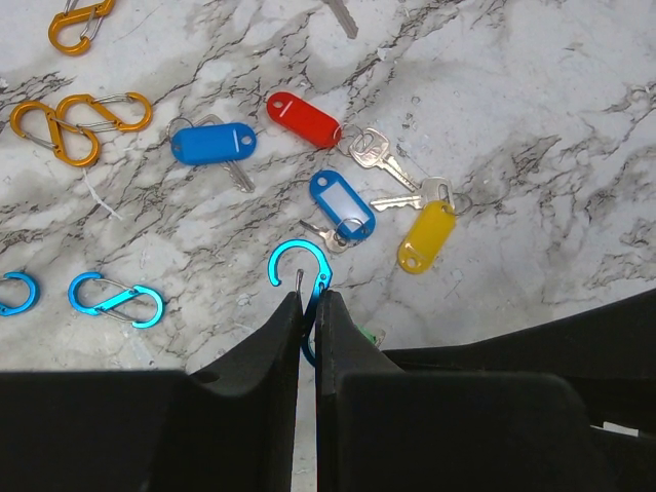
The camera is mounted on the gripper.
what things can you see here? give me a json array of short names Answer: ["key tags", "keys", "s-shaped carabiner clips", "black gripper", "marbled surface"]
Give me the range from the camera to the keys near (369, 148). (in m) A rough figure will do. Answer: About 0.25 m from the camera.
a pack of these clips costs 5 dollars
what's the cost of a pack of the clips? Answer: a pack of the clips costs 5 dollars.
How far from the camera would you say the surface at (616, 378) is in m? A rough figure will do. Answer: 0.07 m.
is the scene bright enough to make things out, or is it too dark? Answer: bright enough
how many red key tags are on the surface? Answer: just one
